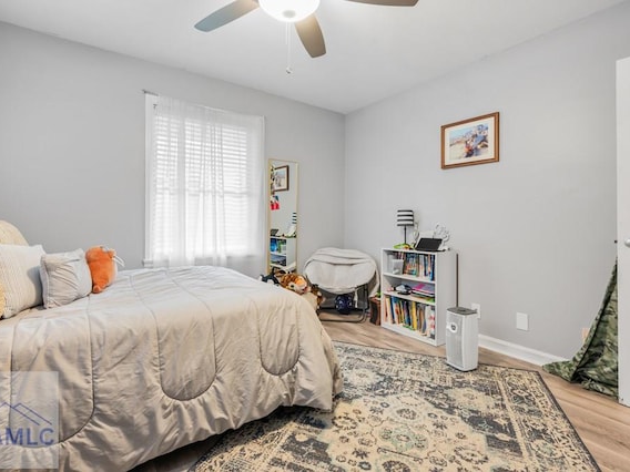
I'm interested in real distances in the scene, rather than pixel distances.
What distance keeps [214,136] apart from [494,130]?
8.39 feet

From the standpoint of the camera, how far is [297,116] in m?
3.98

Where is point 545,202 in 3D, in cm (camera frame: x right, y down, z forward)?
(176, -26, 261)

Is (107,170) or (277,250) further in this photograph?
(277,250)

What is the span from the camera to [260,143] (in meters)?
3.65

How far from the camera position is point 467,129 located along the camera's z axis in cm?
309

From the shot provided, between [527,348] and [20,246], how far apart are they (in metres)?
3.44

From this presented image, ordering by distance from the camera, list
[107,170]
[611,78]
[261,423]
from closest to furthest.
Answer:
[261,423] → [611,78] → [107,170]

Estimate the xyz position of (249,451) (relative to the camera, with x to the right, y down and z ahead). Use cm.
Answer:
(-30, 99, 156)

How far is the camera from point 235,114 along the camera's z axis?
348 centimetres

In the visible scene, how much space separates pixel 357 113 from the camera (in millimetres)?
4265

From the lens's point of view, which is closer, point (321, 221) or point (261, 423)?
point (261, 423)

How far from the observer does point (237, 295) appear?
1.74 metres

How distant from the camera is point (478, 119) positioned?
3.01 m

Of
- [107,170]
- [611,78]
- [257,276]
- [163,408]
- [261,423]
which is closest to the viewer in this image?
[163,408]

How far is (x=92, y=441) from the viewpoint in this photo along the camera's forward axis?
125 cm

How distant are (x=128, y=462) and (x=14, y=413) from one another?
1.44 feet

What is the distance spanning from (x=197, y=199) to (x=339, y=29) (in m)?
1.92

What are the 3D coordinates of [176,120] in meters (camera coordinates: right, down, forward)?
(-1.28, -1.07, 3.13)

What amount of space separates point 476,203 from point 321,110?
7.22 ft

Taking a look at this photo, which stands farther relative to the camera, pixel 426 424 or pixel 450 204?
pixel 450 204

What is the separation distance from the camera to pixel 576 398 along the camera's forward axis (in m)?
2.06

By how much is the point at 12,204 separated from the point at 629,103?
408cm
